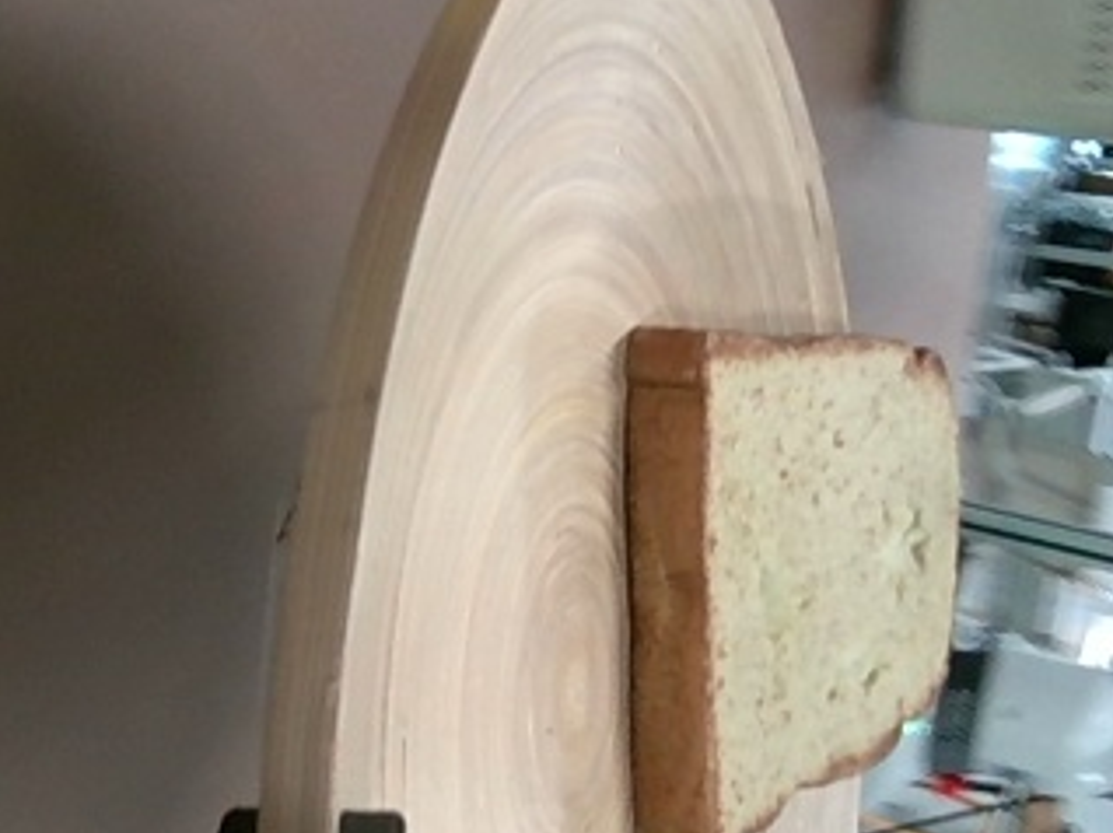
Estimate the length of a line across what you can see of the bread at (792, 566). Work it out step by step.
Real size ≈ 10.0 cm
Edge pixels: (792, 337), (792, 799)
Size in the image = 799 - 337 = 462 px
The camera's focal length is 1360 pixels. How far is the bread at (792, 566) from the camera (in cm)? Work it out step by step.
Depth = focal length * real size / size in the image = 1360 * 10.0 / 462 = 29.4 cm
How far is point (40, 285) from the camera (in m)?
0.323
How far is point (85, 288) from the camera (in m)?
0.336
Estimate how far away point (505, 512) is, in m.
0.234
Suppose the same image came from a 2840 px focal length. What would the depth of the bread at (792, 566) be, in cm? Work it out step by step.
Depth = focal length * real size / size in the image = 2840 * 10.0 / 462 = 61.5 cm
